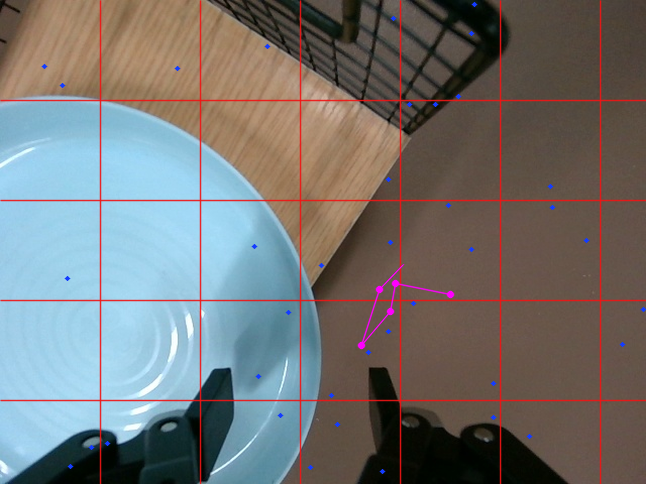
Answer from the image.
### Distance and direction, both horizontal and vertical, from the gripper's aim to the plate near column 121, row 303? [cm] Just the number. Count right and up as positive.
-7.7, 3.3

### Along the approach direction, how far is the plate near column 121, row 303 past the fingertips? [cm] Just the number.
0.7

